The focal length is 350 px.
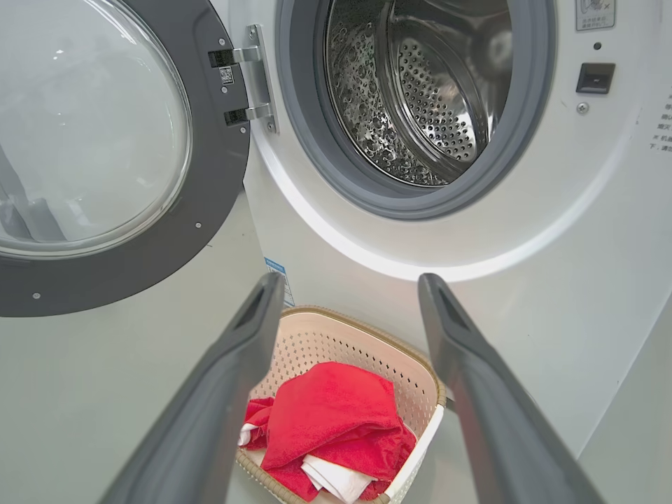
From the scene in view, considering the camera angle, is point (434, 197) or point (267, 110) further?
point (267, 110)

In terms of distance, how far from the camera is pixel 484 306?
0.375 metres

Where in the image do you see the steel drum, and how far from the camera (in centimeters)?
(428, 90), 68.8 centimeters

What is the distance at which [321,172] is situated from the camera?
1.537 feet

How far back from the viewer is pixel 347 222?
1.572 feet

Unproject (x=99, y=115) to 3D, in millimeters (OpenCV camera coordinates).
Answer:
(-233, -133, 344)

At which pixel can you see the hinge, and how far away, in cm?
(253, 85), 47.0 cm

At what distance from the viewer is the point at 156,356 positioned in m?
0.676

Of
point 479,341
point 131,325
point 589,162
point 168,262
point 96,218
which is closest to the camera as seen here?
point 479,341

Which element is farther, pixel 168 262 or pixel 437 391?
pixel 168 262

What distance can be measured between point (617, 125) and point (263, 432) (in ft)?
1.550

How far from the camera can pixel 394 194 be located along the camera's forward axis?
44.2cm

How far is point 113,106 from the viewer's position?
13.76 inches

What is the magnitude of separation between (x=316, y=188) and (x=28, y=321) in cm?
82.6

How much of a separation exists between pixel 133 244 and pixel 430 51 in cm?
60.0

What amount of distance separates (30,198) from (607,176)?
1.647 feet

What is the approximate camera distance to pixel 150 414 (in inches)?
22.00

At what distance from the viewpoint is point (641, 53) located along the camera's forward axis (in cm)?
22.2

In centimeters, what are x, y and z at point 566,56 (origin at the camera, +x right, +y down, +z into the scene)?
(16.7, -14.2, 25.5)
